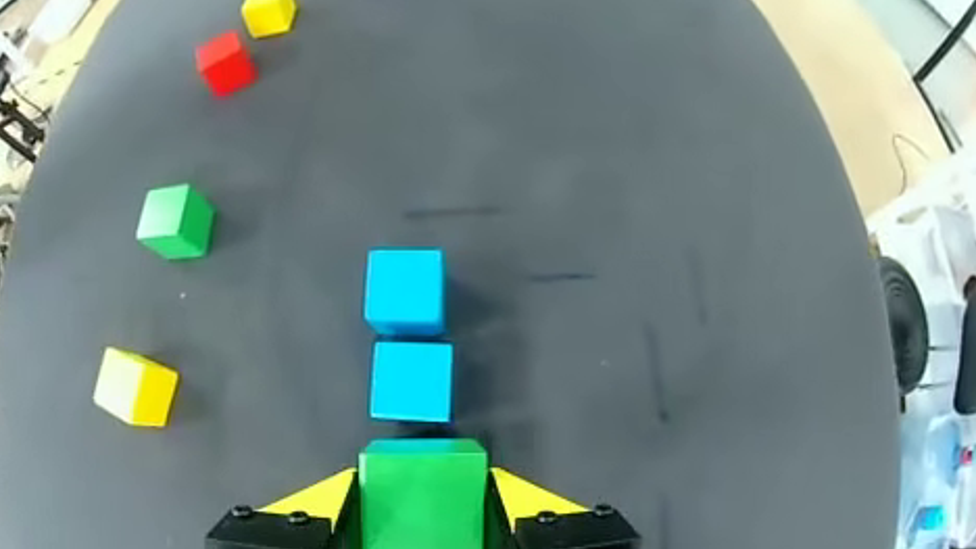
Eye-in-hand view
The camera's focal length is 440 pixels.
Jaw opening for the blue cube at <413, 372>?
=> About 3.0 cm
